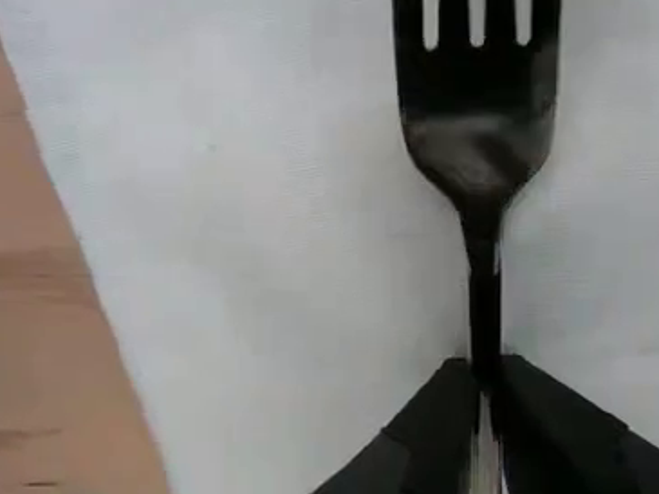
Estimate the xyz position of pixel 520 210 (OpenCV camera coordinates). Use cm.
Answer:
(3.7, -0.7, 11.0)

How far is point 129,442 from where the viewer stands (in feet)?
0.506

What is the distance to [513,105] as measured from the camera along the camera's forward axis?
0.323 feet

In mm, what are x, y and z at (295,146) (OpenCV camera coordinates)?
(-6, -20, 123)

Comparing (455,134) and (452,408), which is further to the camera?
(455,134)

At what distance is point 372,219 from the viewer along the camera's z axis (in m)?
0.121

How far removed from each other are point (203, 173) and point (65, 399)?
72 millimetres

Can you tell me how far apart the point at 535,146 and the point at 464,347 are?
44mm

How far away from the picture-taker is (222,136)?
0.419ft

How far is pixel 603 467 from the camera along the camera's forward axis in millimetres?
58

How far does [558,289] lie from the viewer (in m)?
0.110

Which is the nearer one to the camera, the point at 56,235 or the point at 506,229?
the point at 506,229

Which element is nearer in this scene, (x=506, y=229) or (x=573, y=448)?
(x=573, y=448)

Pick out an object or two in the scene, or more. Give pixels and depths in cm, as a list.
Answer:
- dark fork [475, 116]: 10.0 cm
- white napkin [230, 206]: 13.1 cm

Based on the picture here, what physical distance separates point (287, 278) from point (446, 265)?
0.035 metres

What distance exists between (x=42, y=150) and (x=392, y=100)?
0.274ft

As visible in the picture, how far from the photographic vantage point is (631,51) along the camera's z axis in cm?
10.3

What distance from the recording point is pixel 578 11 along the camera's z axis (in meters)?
0.103
